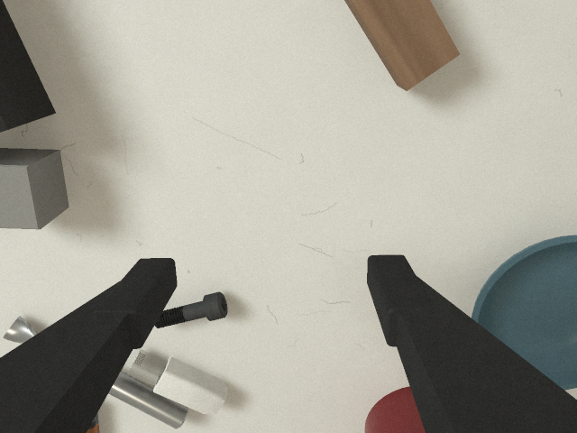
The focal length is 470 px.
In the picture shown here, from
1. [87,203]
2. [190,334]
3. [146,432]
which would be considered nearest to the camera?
[87,203]

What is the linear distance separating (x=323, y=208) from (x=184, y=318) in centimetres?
8.3

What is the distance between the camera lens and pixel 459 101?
0.19 meters

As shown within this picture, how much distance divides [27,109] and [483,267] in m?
0.20

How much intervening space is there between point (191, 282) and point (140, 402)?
0.07 meters

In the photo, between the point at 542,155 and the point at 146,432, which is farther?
the point at 146,432

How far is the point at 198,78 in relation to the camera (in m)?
0.19

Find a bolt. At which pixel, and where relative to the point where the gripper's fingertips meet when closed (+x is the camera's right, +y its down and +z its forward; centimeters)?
[196, 310], offset (-3.8, 2.8, 8.5)

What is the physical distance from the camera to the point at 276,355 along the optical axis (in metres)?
0.24

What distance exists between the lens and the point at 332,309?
0.23 meters

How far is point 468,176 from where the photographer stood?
20.1 cm

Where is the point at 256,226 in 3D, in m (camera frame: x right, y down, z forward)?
(-0.014, 0.005, 0.212)

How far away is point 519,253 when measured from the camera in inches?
7.67

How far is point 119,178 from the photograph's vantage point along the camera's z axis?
8.06 inches

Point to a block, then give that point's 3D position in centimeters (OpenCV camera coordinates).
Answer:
(406, 37), at (4.1, -6.3, 16.4)

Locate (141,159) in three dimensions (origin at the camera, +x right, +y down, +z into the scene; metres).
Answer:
(-0.063, -0.025, 0.201)

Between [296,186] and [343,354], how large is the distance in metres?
0.09

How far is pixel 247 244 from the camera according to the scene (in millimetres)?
215

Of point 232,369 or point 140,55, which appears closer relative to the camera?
point 140,55

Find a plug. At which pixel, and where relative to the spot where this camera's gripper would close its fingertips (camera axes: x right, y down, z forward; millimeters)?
(180, 382), offset (-48, 66, 96)

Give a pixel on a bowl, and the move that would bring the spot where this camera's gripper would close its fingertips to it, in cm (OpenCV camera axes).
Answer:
[536,307], offset (12.2, 2.7, 8.7)
